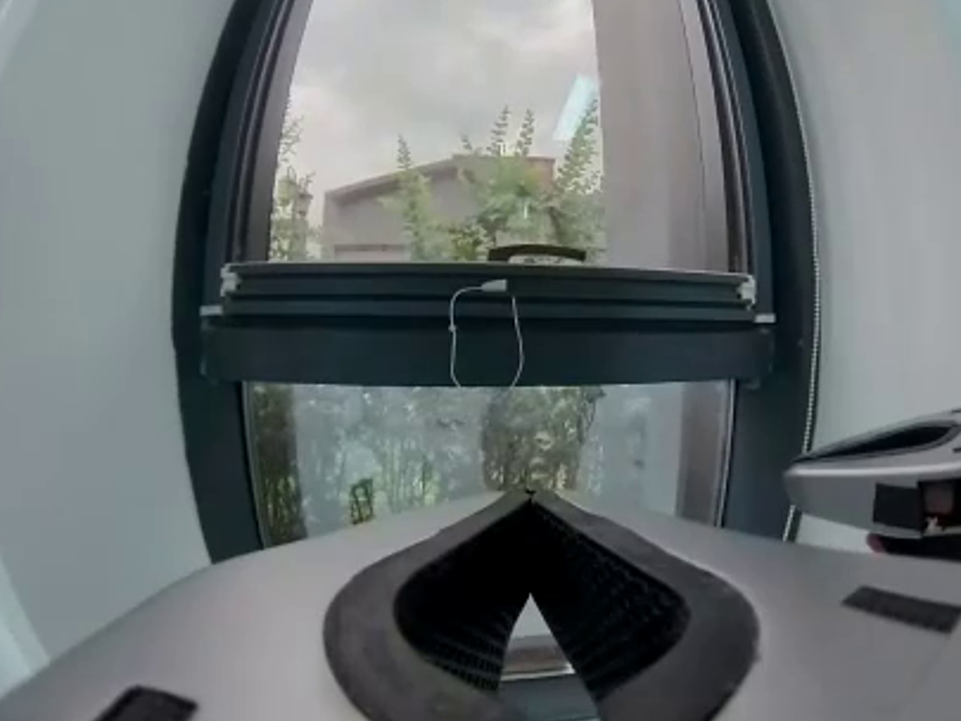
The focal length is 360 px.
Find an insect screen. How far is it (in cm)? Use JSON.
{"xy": [489, 333], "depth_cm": 38.1}
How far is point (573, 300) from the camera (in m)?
0.387
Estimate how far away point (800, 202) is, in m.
0.388
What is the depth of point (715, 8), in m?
0.420
